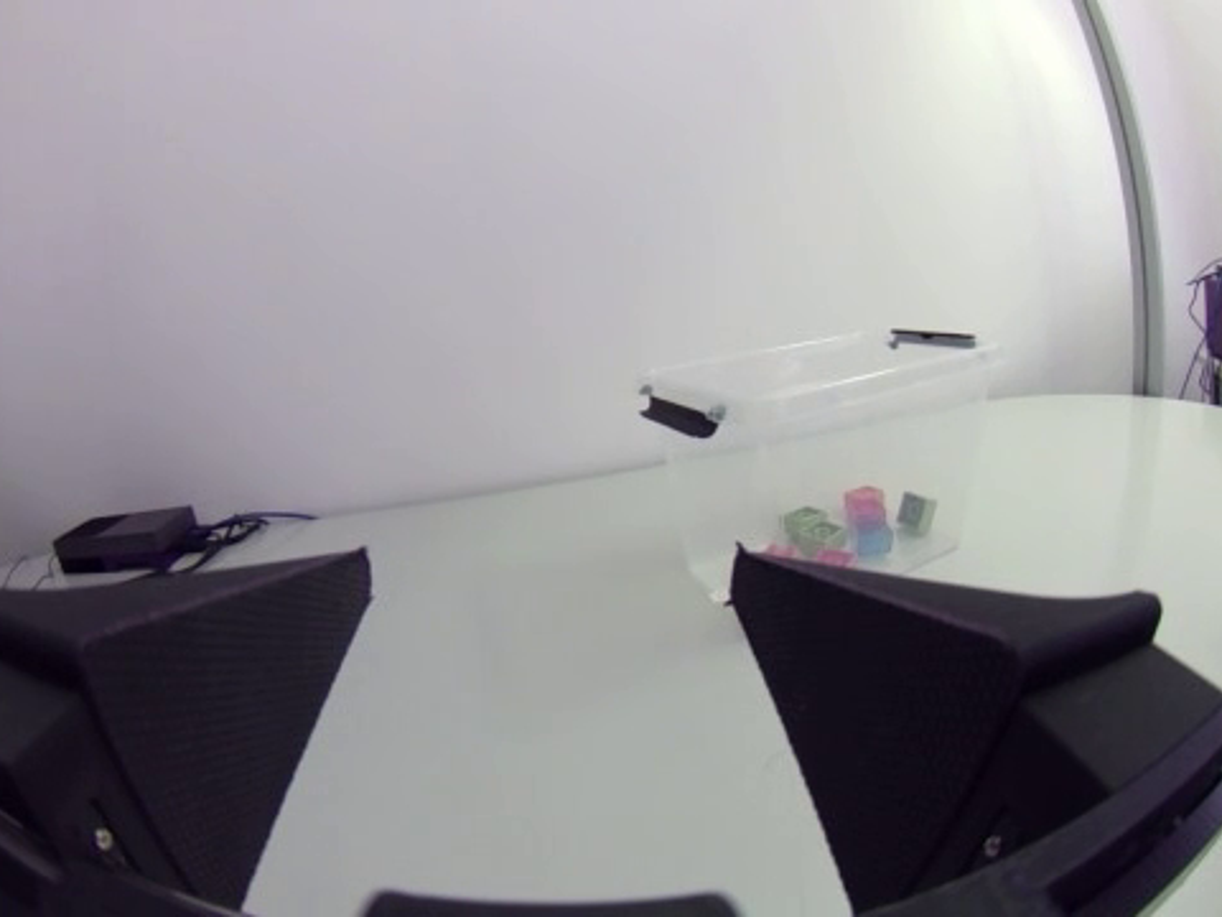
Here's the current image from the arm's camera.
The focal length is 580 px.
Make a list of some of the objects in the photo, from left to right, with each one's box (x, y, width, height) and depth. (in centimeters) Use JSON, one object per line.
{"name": "black power adapter box", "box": [53, 507, 143, 66], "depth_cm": 64.7}
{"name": "clear plastic container", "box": [642, 334, 353, 267], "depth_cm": 35.0}
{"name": "green cube", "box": [794, 520, 54, 35], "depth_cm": 36.7}
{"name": "pink cube", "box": [843, 487, 43, 40], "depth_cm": 36.8}
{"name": "blue cube", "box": [855, 522, 39, 36], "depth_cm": 38.0}

